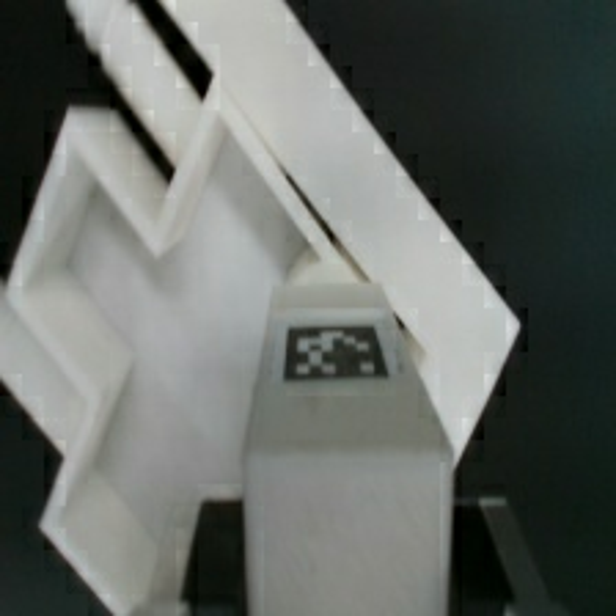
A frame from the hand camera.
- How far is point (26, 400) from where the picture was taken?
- 14.8 cm
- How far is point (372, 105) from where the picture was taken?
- 15.1 cm
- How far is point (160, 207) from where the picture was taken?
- 14.2 cm
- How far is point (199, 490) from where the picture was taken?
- 16.9 cm
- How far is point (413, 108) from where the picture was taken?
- 15.1 cm
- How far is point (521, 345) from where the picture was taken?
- 16.0 cm
